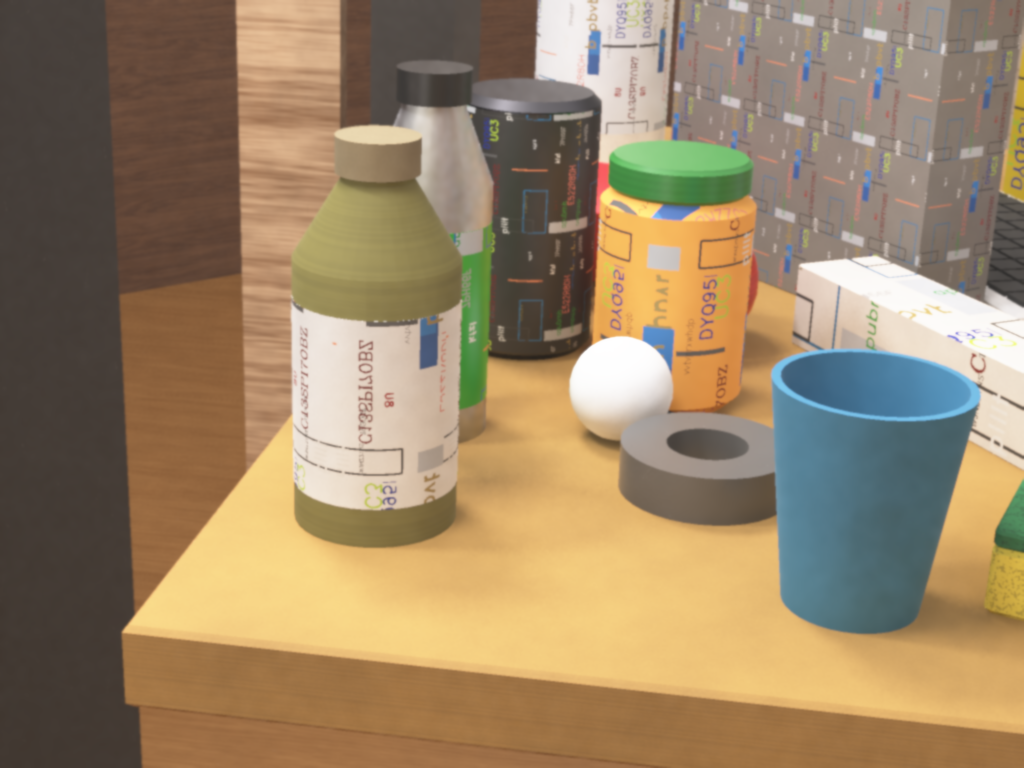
**How much farther away does the jar at 679,262 sit than the cup at 864,481? Answer in metres.**
~0.172 m.

**Tell me the distance from the camera to the ball at 619,386. Answer in metres.**
~0.674 m.

**What distance separates the point at 515,152 from the camera? Answer in metres.**
~0.750 m.

**Measure how much further back the point at 850,186 is relative to the point at 643,318. Answer in metres.**
~0.144 m.

**the point at 433,290 or the point at 155,438 nearer to camera**
The point at 433,290.

**Which is nearer in depth, the point at 664,190 or the point at 559,16?**
The point at 664,190.

**Checking: how far is the point at 515,152 from the point at 850,186? Answer in metres.**
~0.198 m.

**How much is the distance from the point at 155,438 to the point at 559,16? Answer in metres.**
~2.129 m.

